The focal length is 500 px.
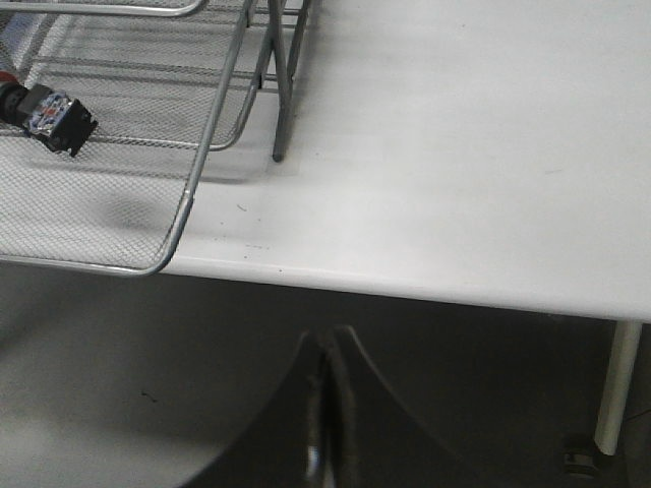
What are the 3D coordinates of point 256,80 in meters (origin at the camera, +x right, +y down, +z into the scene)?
(-0.054, -0.125, 0.415)

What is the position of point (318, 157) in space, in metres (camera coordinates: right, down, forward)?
(-0.003, -0.070, 0.465)

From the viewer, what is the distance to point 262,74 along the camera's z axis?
1.388 feet

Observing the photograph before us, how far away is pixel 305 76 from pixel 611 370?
607 mm

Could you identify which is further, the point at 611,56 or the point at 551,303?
the point at 611,56

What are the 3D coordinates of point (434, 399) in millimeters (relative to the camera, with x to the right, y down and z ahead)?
(228, 338, 1021)

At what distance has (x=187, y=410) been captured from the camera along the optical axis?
3.581 ft

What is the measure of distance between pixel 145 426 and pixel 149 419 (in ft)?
0.049

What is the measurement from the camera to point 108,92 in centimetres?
51.1

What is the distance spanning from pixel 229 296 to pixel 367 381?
106.1cm

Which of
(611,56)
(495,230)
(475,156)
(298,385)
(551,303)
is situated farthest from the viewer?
(611,56)

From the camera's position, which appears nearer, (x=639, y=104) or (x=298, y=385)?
(x=298, y=385)

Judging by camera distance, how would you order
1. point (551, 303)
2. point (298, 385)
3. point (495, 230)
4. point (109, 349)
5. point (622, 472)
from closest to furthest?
point (298, 385) → point (551, 303) → point (495, 230) → point (622, 472) → point (109, 349)

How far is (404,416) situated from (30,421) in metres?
1.290

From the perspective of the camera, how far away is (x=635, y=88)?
1.601 ft

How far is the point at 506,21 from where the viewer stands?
1.788 feet

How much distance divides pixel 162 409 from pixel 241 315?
260mm

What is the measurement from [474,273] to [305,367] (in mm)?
330

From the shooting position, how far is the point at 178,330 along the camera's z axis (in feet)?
3.834

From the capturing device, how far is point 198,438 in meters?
1.058

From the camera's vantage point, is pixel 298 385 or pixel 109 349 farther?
pixel 109 349

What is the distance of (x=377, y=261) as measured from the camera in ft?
1.339

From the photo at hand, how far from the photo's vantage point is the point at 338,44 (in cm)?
54.0
